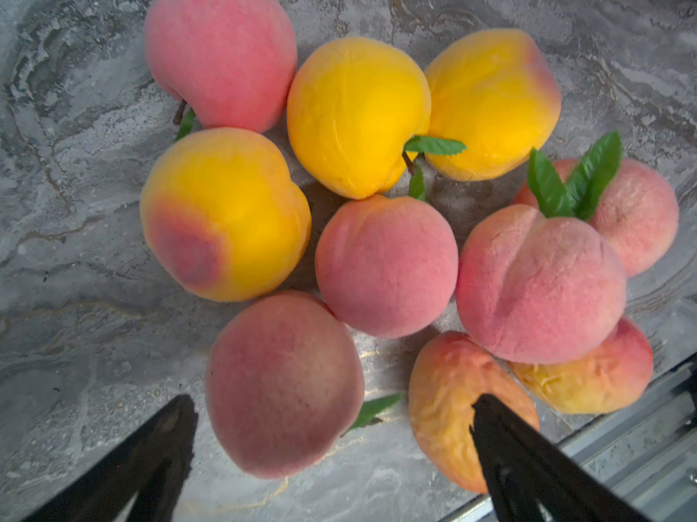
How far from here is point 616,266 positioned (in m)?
0.142

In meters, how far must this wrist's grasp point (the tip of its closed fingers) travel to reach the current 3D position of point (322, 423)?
0.029

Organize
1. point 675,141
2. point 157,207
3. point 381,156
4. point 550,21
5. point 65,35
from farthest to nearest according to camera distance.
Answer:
point 675,141 > point 550,21 > point 65,35 > point 381,156 > point 157,207

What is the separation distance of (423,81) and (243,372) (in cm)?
15.4

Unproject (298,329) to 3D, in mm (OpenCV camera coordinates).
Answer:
(-22, 28, 129)

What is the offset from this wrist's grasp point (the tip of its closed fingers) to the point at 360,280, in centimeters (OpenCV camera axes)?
(1.0, -3.8, 4.2)

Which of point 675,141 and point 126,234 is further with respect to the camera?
point 675,141

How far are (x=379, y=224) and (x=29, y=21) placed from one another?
0.237 meters

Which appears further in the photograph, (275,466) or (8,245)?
(8,245)

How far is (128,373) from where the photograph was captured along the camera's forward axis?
0.173 m

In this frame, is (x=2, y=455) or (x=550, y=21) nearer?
(x=2, y=455)

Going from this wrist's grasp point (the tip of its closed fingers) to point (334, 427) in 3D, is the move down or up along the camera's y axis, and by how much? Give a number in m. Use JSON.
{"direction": "down", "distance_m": 0.019}

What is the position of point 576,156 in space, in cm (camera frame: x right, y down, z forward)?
(18.6, -8.1, 24.4)

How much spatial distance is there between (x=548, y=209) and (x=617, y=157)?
0.045 meters

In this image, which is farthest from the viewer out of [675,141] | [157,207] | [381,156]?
[675,141]

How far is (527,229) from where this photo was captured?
0.507 ft

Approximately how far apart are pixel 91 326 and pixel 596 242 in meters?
0.274

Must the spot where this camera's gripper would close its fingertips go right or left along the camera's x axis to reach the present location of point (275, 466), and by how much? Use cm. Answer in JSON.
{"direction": "left", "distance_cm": 2.5}

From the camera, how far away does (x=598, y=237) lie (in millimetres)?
145

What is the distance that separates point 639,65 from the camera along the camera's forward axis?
0.853ft

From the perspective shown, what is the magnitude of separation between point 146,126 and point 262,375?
0.533 ft

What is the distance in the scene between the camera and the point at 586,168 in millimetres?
170

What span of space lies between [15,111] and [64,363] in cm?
14.2

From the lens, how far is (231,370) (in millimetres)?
121

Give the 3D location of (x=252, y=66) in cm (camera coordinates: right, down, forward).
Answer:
(-4.5, -8.5, 13.0)

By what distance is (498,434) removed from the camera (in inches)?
3.48

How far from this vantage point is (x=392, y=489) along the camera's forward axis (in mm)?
210
